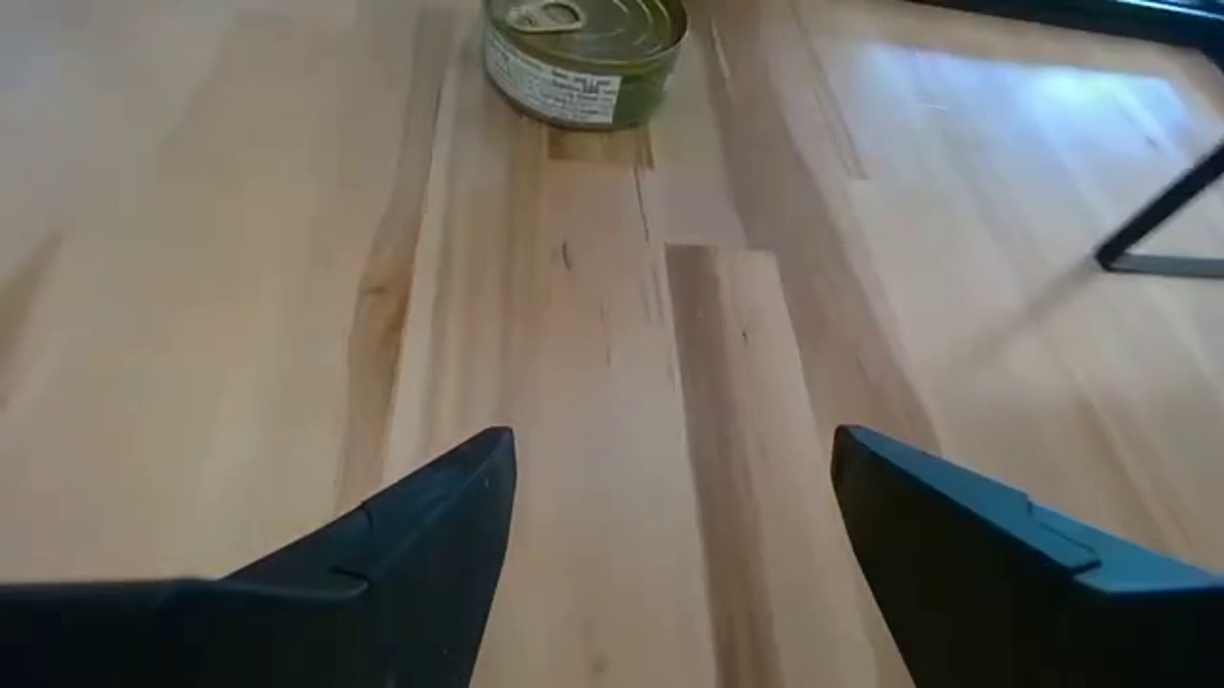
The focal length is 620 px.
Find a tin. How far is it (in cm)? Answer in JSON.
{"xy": [582, 54], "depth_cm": 23.9}
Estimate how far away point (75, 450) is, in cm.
15.7
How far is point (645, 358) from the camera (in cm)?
20.5
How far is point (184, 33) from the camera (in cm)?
25.4
